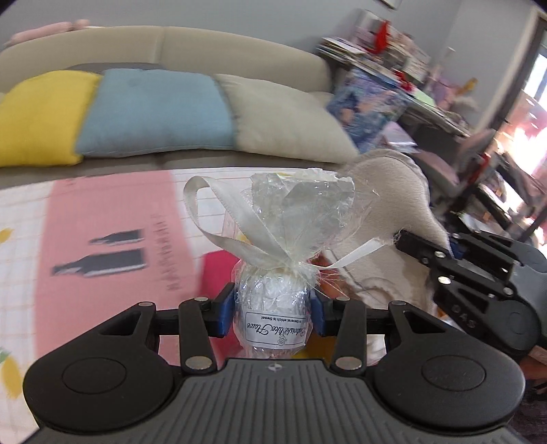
Query: how far is it the patterned cloth near (109, 236) to the slipper near (386, 205)
Use cm.
Result: 41.9
Query: checking depth order, the slipper near (386, 205) or the patterned cloth near (109, 236) nearer the camera?
Result: slipper
Query: Between the point at (350, 74) and the point at (264, 165), what's closest to the camera?
Result: point at (264, 165)
Query: The point at (243, 132) and the point at (476, 143): which is further from the camera?
Result: point at (476, 143)
Query: For this image, determine the depth of the point at (317, 140). Use cm.
Result: 70.7
Query: Looking at this photo, what's the depth of the point at (94, 289) in cm?
Result: 30.8
Query: Between the point at (317, 140) and the point at (243, 132), what's the distance in cm?
Result: 22.4
